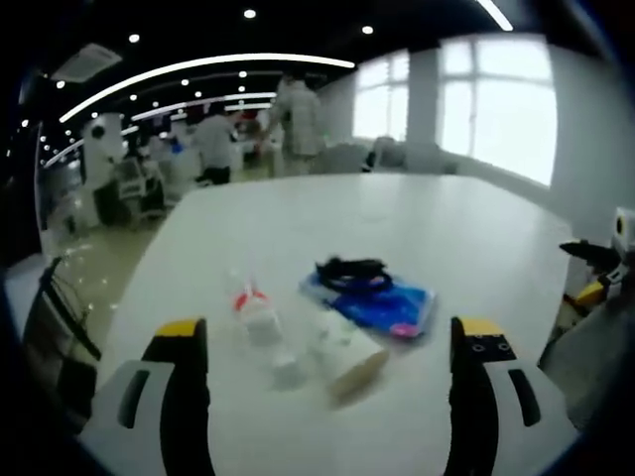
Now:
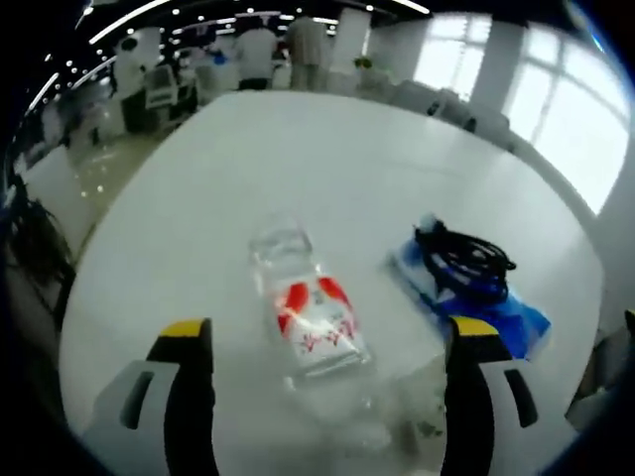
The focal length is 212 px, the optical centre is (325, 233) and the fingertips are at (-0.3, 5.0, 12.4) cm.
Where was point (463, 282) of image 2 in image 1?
[344, 285]
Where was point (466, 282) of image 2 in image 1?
[345, 284]
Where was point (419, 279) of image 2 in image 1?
[320, 292]
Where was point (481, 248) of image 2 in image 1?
[366, 264]
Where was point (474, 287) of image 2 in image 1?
[352, 286]
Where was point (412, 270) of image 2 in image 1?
[315, 288]
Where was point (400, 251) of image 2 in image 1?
[306, 280]
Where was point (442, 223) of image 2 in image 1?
[337, 257]
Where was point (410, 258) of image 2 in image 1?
[315, 282]
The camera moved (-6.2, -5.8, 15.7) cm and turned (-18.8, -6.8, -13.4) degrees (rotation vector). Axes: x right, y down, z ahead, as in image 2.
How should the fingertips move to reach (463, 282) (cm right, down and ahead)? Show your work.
Same point in image 1: (344, 285)
Lens distortion: too large to triangulate
Depth by eye ≈ 15.7 cm
Right of the camera ≈ 12.4 cm
Down from the camera ≈ 4.3 cm
Offset = (right, down, depth) - fingertips = (12.4, 4.3, 15.7) - (-0.3, 5.0, 12.4) = (12.7, -0.7, 3.3) cm
Between the fingers? no
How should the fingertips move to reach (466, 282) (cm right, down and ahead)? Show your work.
Same point in image 1: (345, 284)
Lens distortion: too large to triangulate
Depth by eye ≈ 15.6 cm
Right of the camera ≈ 12.7 cm
Down from the camera ≈ 4.4 cm
Offset = (right, down, depth) - fingertips = (12.7, 4.4, 15.6) - (-0.3, 5.0, 12.4) = (13.0, -0.6, 3.2) cm
Between the fingers? no
